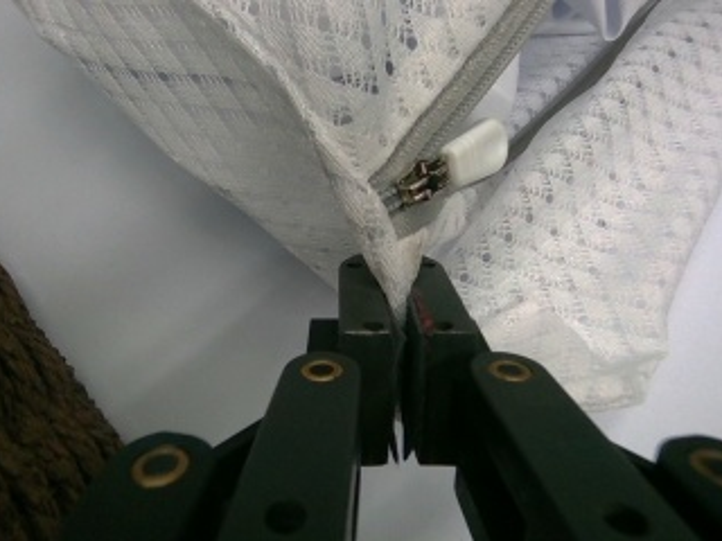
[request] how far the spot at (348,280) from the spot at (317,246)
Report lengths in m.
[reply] 0.016 meters.
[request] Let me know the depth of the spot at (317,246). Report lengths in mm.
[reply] 100 millimeters.
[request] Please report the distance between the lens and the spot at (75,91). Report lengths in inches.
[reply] 5.7 inches.
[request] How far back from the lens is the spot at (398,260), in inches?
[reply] 3.4 inches.
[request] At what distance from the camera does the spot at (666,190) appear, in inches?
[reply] 5.3 inches.
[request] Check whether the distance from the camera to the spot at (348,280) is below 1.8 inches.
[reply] Nope.
